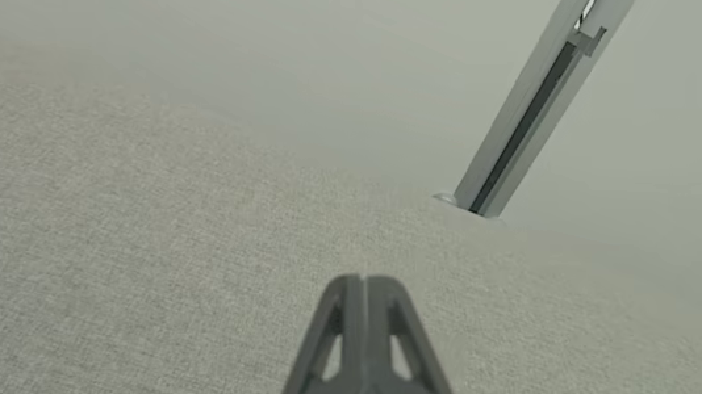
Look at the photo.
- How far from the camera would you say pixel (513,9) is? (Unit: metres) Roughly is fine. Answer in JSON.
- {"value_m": 0.76}
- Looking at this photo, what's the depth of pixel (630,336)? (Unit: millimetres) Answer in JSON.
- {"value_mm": 410}
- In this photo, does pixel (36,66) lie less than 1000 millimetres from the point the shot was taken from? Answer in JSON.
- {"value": true}
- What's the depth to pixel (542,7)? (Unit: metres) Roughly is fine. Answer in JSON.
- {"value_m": 0.76}
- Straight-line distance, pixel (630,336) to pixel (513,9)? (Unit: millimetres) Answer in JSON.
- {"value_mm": 467}
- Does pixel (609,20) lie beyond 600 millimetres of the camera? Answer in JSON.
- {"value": true}
